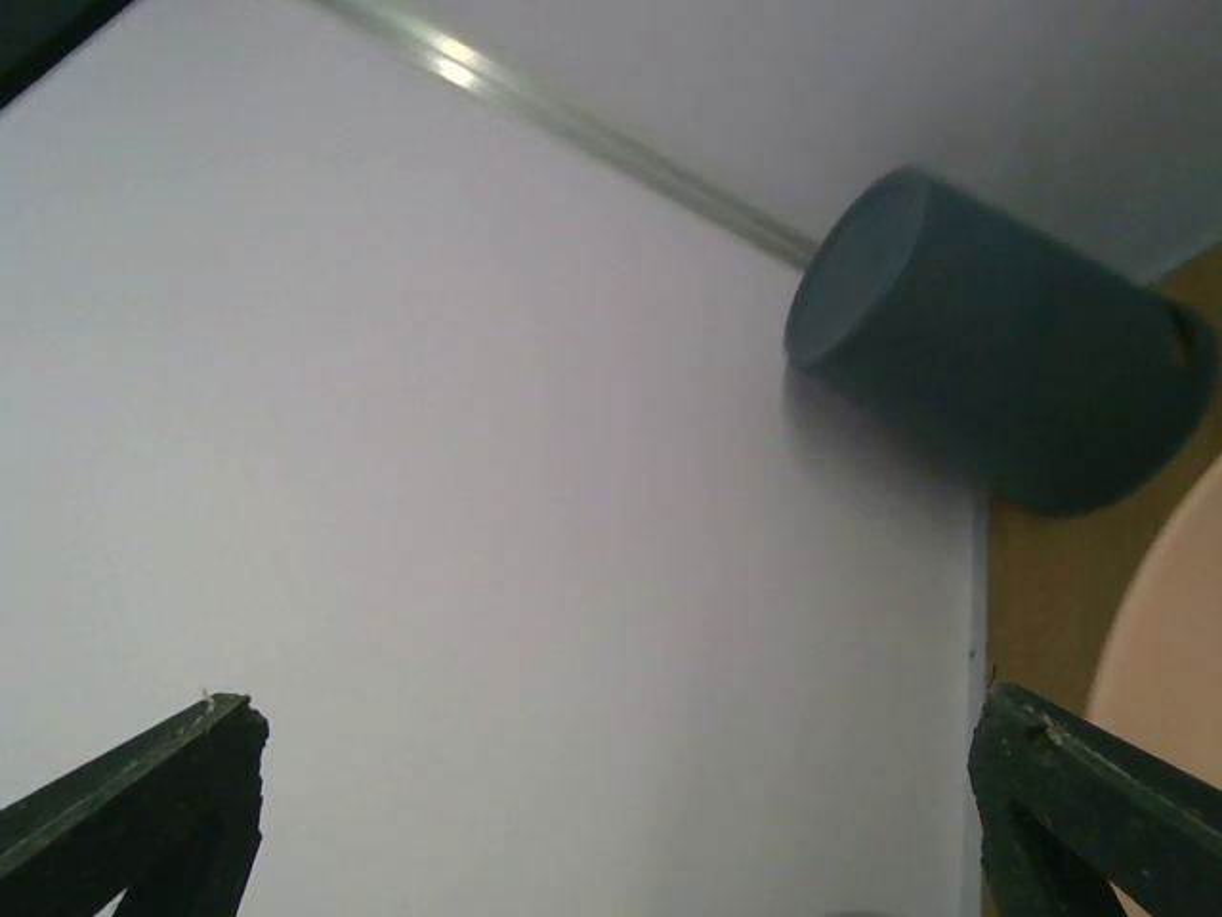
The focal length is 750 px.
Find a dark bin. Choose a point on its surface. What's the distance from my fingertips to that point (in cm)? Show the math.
Where the fingertips would meet: pixel (614, 735), depth ≈ 9.5 cm
Dark bin: pixel (993, 344), depth ≈ 57.0 cm
Forward = object depth - fingertip depth = 57.0 - 9.5 = 47.5 cm
Right of the fingertips ≈ 29.5 cm
Down from the fingertips ≈ -12.7 cm
Distance = √(forward² + right² + down²) = √(47.5² + 29.5² + (-12.7)²) = 57.3 cm
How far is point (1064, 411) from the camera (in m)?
0.59
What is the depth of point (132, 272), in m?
0.55
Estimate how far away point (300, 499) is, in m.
0.53
